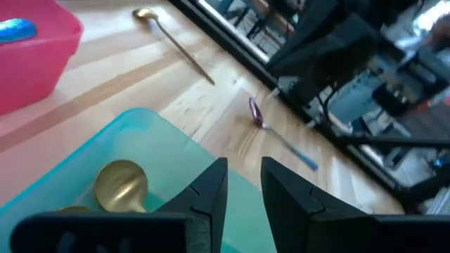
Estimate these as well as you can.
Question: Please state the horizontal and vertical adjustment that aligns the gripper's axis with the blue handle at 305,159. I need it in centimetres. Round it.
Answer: right: 13 centimetres; down: 13 centimetres

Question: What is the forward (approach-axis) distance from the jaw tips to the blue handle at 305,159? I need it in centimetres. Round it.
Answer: 26 centimetres

